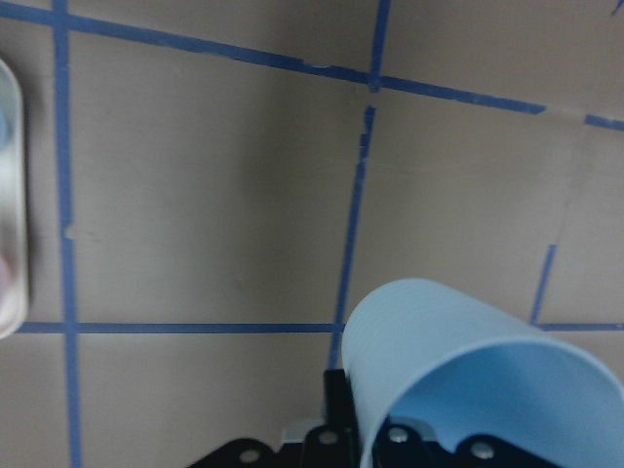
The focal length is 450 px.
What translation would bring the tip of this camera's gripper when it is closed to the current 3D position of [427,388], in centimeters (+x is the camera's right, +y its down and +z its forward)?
(3.8, 1.1, 4.2)

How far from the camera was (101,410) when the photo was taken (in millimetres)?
413

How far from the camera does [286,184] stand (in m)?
0.396

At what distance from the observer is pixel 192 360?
1.386 ft

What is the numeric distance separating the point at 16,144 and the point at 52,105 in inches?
1.49

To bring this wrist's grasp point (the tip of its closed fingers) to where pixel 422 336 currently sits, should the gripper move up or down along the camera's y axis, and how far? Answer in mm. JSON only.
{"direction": "up", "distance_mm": 26}

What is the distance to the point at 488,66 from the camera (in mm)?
414

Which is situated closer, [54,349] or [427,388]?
[427,388]

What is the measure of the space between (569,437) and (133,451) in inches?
16.02

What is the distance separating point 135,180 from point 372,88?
213mm

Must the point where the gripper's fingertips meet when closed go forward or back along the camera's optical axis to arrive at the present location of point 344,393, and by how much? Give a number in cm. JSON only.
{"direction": "back", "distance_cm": 2.0}

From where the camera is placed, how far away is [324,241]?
42.2cm

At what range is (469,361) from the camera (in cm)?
19.6

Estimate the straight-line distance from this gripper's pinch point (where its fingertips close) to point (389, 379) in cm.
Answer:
3.4

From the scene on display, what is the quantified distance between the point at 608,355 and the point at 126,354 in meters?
0.581

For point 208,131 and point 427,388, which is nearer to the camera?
point 427,388

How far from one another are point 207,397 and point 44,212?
223 mm

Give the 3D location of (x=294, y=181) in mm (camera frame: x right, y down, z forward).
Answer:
(-17, -47, 397)

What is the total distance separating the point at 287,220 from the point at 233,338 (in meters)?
0.124

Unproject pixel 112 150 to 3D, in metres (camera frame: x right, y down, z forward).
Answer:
(-0.156, -0.066, 0.349)

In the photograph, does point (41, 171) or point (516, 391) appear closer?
point (516, 391)

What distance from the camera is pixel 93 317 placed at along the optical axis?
38.5cm

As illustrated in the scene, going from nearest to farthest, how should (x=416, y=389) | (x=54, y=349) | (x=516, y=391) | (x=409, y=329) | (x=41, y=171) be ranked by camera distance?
(x=409, y=329), (x=516, y=391), (x=416, y=389), (x=41, y=171), (x=54, y=349)

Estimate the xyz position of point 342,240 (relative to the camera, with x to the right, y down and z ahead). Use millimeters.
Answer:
(26, 4, 427)

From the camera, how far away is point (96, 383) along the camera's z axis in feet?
1.324

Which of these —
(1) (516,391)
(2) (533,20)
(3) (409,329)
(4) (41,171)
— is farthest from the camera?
(2) (533,20)

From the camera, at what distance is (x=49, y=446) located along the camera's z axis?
0.409m
